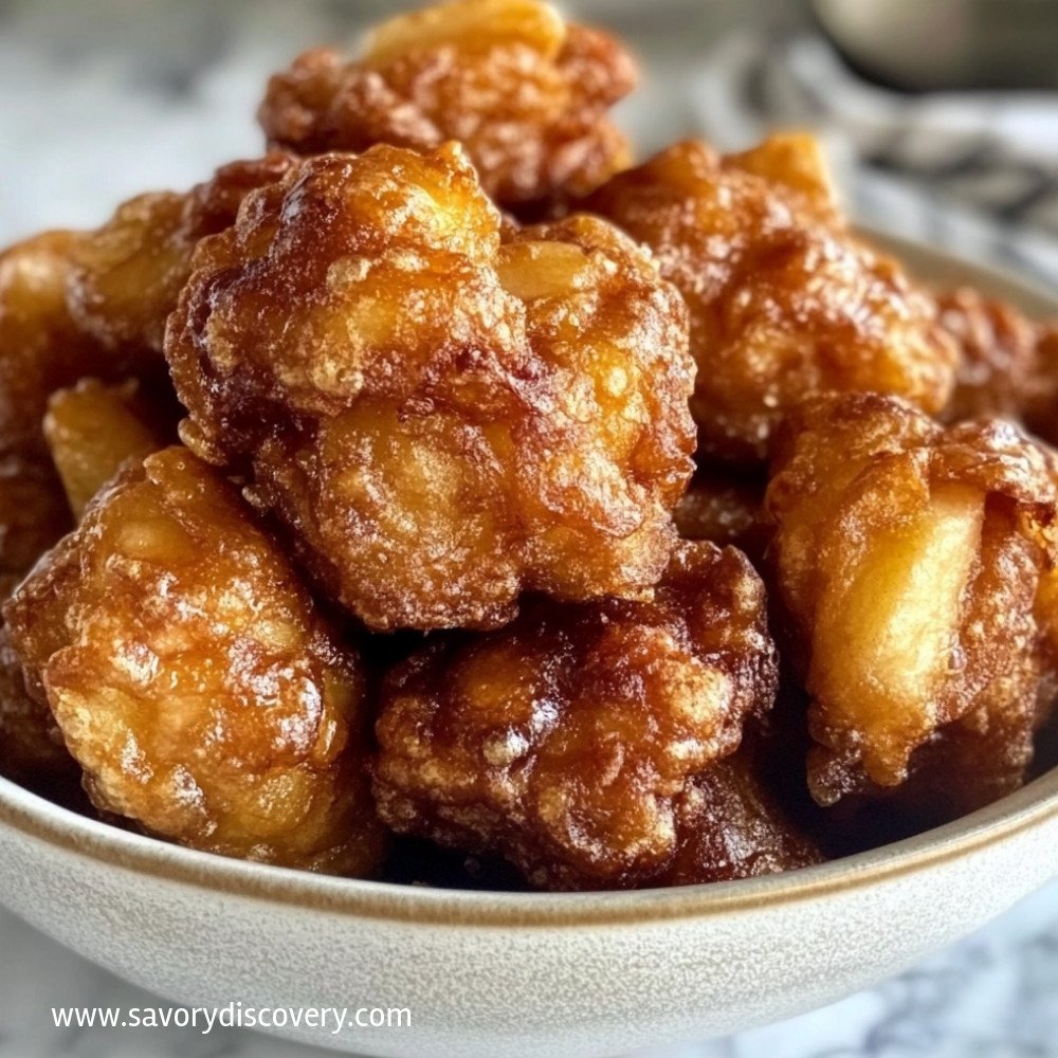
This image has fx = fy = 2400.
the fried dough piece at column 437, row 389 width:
62 mm
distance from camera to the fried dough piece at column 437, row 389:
265 mm
